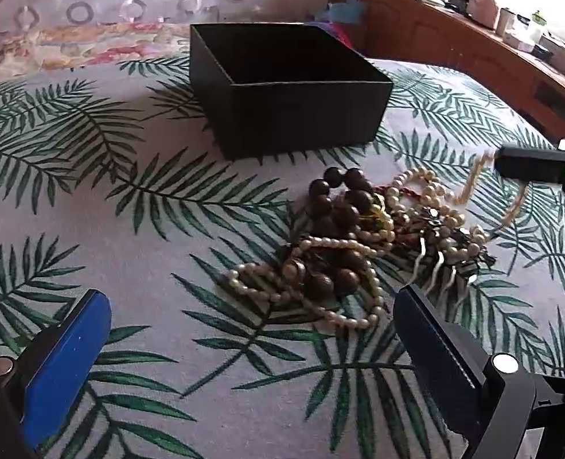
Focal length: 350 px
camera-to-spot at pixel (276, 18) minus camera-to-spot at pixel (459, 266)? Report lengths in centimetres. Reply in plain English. Estimated 173.7 cm.
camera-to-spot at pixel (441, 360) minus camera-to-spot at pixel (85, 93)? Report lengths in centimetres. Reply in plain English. Estimated -18.5 cm.
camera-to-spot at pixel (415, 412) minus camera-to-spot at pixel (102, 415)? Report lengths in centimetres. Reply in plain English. Estimated 2.4 cm.
